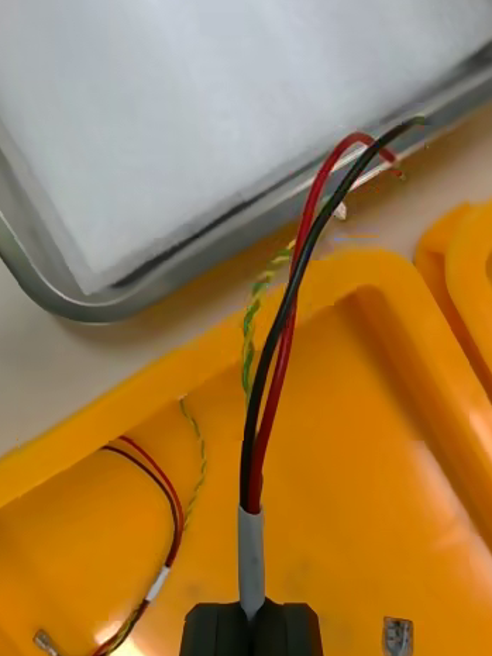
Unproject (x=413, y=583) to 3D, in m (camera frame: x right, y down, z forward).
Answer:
(0.093, 0.142, 0.300)

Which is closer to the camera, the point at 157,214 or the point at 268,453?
the point at 157,214

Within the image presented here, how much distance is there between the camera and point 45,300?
0.796 feet

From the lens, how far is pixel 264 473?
0.29 meters

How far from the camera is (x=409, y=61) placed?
248 mm

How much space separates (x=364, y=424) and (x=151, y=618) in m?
0.16

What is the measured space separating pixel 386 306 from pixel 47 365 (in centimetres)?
17.2

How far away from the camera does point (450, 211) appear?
0.27 meters

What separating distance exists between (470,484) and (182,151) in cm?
21.8

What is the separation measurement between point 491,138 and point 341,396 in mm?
141

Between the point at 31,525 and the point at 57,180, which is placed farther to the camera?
the point at 31,525

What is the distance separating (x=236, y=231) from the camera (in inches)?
9.40

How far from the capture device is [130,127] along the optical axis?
25.5cm

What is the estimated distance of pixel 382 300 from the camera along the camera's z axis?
21.3 centimetres

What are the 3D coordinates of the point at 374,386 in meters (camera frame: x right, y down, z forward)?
(0.065, 0.030, 0.279)

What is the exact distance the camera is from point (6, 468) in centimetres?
22.1
